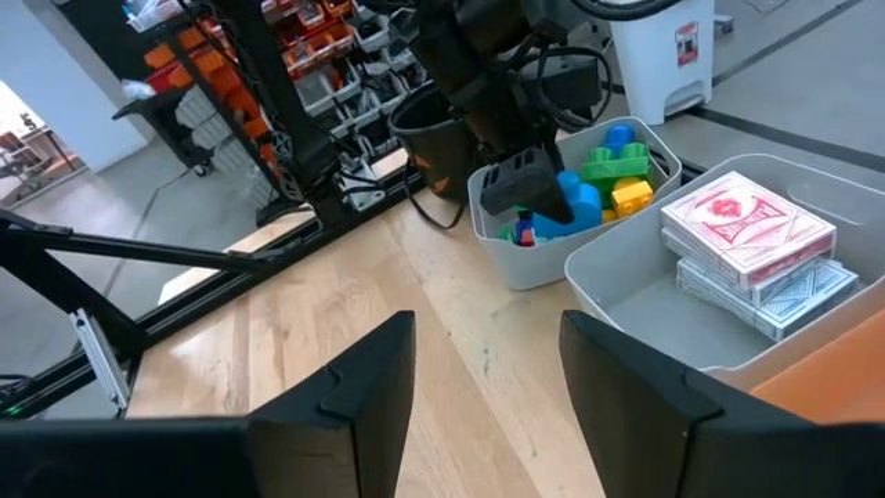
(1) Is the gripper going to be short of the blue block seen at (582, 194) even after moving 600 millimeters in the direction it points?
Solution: Nope.
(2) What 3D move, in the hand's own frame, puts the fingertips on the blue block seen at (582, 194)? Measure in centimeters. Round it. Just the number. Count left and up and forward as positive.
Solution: (-12, -4, 32)
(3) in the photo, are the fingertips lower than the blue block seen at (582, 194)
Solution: Yep.
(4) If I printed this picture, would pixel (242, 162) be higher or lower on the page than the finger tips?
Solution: Higher.
